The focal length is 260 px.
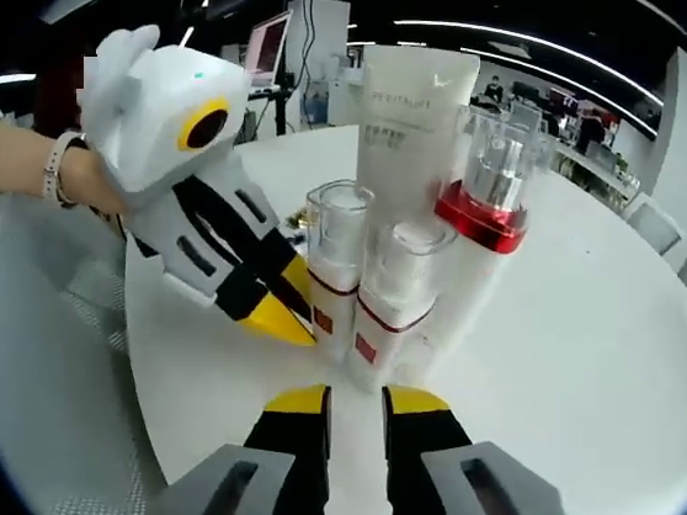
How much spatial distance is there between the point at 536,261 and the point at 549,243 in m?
0.08

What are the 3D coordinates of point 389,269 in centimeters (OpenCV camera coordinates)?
(1.7, 0.4, 9.4)

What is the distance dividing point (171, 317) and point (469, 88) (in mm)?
260

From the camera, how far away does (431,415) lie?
3.16 inches

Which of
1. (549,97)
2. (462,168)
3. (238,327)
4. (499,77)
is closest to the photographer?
(462,168)

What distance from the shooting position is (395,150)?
0.11 m

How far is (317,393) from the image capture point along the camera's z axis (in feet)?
0.31

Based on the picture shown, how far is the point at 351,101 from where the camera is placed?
3.22 m

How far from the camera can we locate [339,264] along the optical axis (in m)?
0.11

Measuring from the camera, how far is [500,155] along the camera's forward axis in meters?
0.08

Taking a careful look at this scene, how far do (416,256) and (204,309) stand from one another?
19.2cm

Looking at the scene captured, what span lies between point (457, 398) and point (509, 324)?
0.311ft

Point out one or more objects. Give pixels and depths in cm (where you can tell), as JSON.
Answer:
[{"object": "mesh chair", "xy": [42, 382]}, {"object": "tall white tube", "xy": [413, 111], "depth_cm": 9.6}, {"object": "red band", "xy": [483, 222]}]

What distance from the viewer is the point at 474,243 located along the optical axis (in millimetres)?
90

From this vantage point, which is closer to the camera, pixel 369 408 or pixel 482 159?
pixel 482 159

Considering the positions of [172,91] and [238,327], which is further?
[238,327]

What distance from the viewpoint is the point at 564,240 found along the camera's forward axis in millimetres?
321

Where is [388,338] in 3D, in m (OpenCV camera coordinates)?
(0.019, 0.035, 0.108)
